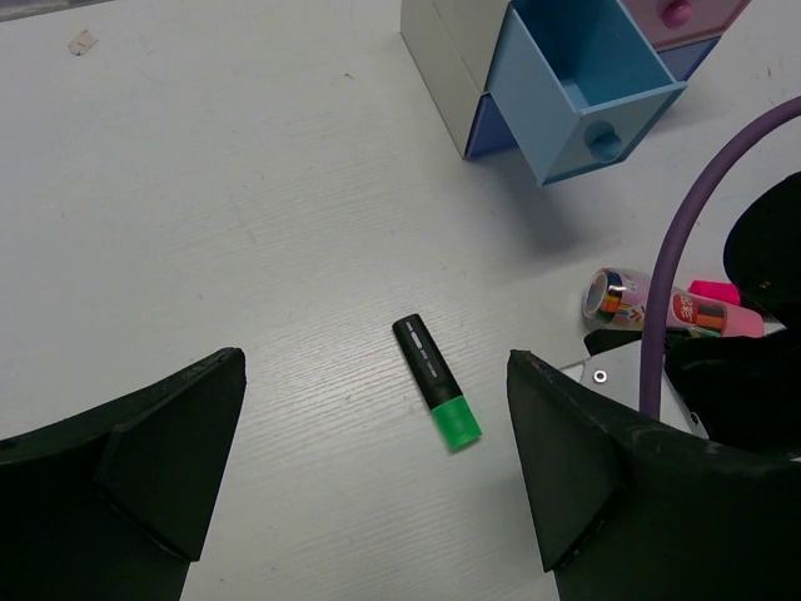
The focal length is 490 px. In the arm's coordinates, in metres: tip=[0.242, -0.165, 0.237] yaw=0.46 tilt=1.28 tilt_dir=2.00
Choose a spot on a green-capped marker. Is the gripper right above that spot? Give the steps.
Green-capped marker: pixel (436, 382)
Spot straight below the gripper: (360, 448)
Error right in the image ≈ 0.054 m
Error up in the image ≈ 0.046 m
Image right, in the arm's axes = (cos(yaw), sin(yaw)) = (cos(0.46), sin(0.46)) = (0.896, 0.444)
Image up, in the arm's axes = (-sin(yaw), cos(yaw)) = (-0.444, 0.896)
Move = error right · image right + error up · image up = 0.054 · (0.896, 0.444) + 0.046 · (-0.444, 0.896) = (0.028, 0.065) m
New position = tip + move = (0.242, -0.165) + (0.028, 0.065) = (0.270, -0.100) m
Length of the move = √(0.028² + 0.065²) = 0.071 m
Lined up (within 0.02 m)? 0.071 ≥ 0.02, so no
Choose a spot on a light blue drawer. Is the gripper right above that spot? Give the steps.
Light blue drawer: pixel (582, 75)
Spot straight below the gripper: (360, 448)
Error right in the image ≈ 0.159 m
Error up in the image ≈ 0.262 m
Image right, in the arm's axes = (cos(yaw), sin(yaw)) = (cos(0.46), sin(0.46)) = (0.896, 0.444)
Image up, in the arm's axes = (-sin(yaw), cos(yaw)) = (-0.444, 0.896)
Move = error right · image right + error up · image up = 0.159 · (0.896, 0.444) + 0.262 · (-0.444, 0.896) = (0.026, 0.305) m
New position = tip + move = (0.242, -0.165) + (0.026, 0.305) = (0.268, 0.140) m
Length of the move = √(0.026² + 0.305²) = 0.306 m
Lined up (within 0.02 m)? 0.306 ≥ 0.02, so no
